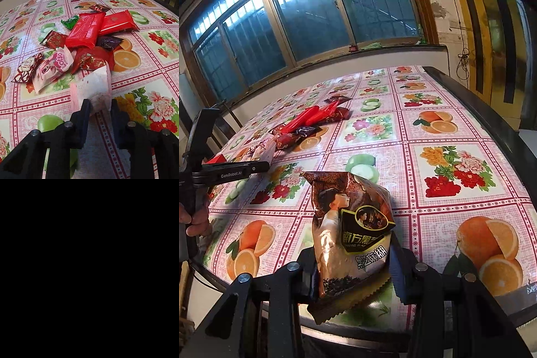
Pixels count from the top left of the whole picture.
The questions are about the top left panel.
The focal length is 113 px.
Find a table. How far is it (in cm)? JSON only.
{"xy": [165, 66], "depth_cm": 17.6}
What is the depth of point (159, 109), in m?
0.132
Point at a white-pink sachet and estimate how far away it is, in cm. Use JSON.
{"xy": [93, 85], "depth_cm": 11.8}
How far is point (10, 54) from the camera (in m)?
0.199
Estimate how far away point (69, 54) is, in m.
0.158
